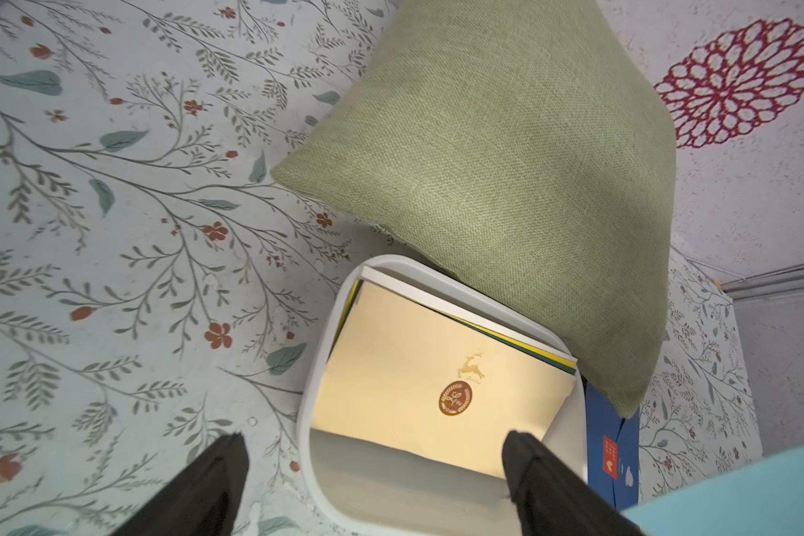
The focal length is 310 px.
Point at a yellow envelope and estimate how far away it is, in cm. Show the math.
Pixel: (428, 389)
Opposite edges: (414, 453), (470, 328)
Apparent size = √((470 − 414)² + (453 − 328)²) = 137 px
True size ≈ 9.6 cm
Distance = focal length × true size ÷ apparent size = 310 × 9.6 ÷ 137 = 21.7 cm
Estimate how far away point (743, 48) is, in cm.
38.5
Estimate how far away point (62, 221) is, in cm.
20.1
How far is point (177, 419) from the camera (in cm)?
20.0
